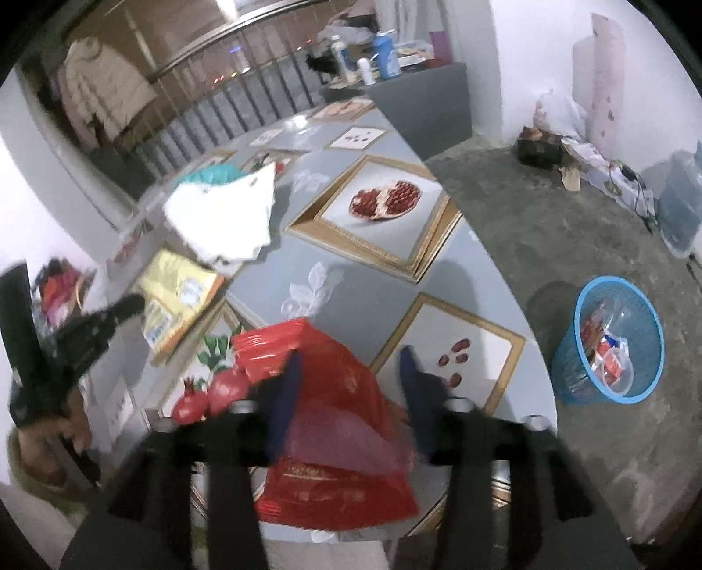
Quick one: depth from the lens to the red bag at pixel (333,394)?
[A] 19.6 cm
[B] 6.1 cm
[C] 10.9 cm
C
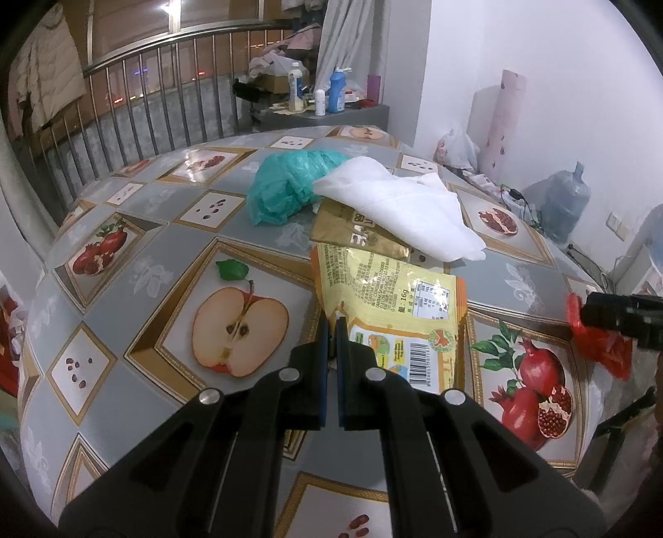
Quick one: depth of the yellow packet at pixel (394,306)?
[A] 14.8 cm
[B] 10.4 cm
A
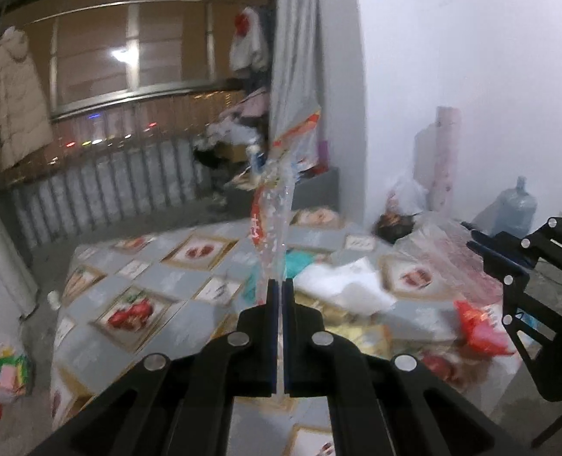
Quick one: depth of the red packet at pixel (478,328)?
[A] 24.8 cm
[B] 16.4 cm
A
